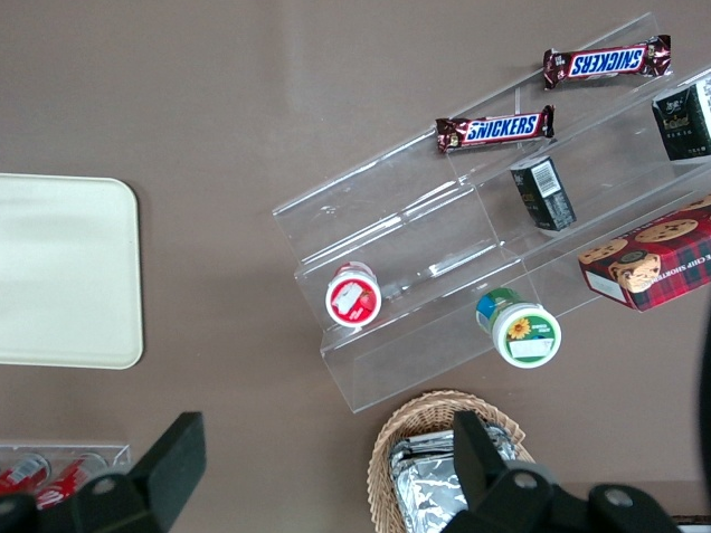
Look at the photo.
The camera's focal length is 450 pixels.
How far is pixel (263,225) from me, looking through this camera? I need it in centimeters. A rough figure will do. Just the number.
56
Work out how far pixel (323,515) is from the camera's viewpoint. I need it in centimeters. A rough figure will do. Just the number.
63
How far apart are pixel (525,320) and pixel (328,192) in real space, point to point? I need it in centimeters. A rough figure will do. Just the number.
30
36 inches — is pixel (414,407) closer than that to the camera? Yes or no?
Yes
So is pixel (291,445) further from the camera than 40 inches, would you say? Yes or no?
No
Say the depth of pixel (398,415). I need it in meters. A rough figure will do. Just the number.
0.57
